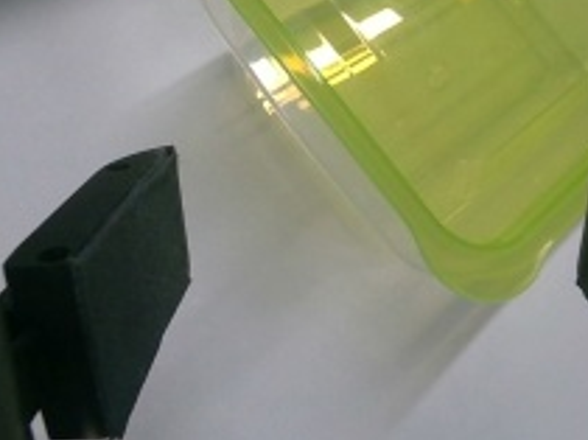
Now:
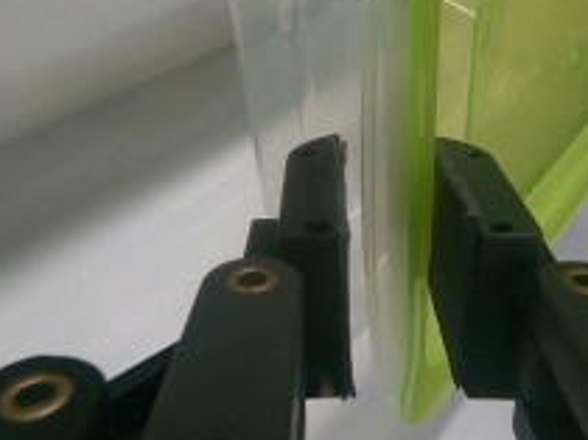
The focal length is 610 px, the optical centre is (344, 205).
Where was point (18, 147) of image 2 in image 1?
out of view
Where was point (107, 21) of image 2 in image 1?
out of view
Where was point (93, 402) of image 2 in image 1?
on the gripper
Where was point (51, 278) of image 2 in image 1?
out of view
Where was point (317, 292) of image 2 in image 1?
on the gripper
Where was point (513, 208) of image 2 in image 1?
on the gripper
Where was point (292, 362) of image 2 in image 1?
on the gripper
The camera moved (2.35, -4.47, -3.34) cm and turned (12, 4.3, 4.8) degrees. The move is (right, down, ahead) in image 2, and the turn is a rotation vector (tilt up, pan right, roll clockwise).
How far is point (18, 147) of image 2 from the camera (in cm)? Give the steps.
Match in image 1: out of view, so can't triangulate
Depth by eye ~ 23.8 cm
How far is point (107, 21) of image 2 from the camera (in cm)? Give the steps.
Match in image 1: out of view, so can't triangulate
Depth by eye ~ 27.1 cm
